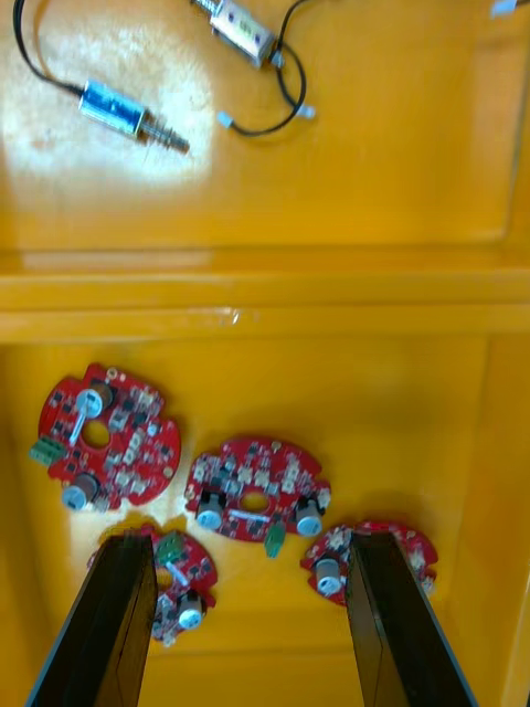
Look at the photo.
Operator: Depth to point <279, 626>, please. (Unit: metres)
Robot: About 0.327 m
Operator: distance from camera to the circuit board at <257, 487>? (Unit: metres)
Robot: About 0.279 m
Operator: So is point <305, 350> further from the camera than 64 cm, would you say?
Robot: No
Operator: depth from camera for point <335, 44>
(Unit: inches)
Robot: About 8.5 in
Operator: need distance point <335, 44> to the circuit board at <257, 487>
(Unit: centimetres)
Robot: About 25.4 cm
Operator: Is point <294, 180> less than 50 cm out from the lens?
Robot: Yes
